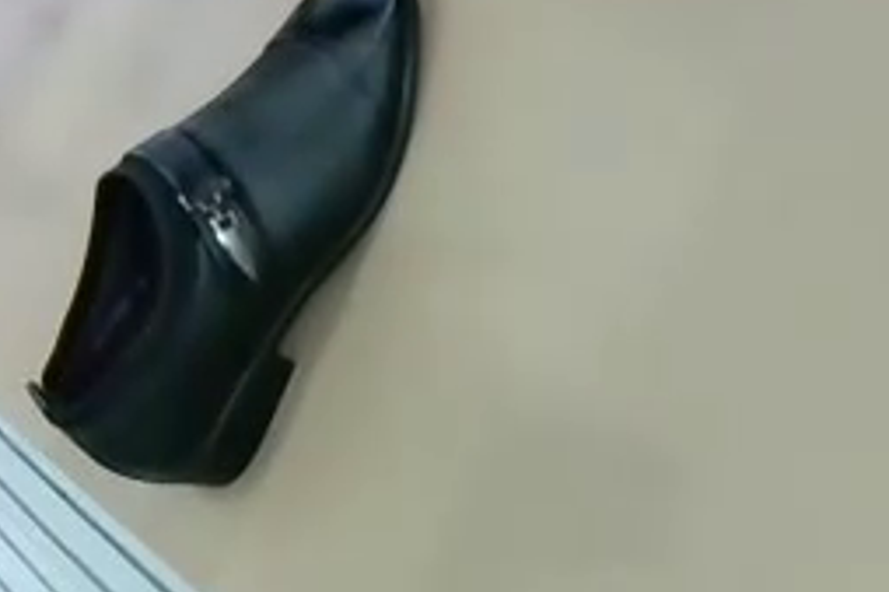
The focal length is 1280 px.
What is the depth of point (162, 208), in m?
0.518
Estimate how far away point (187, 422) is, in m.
0.535
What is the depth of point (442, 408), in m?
0.520
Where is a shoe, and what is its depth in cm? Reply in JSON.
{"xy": [232, 215], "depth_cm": 52.9}
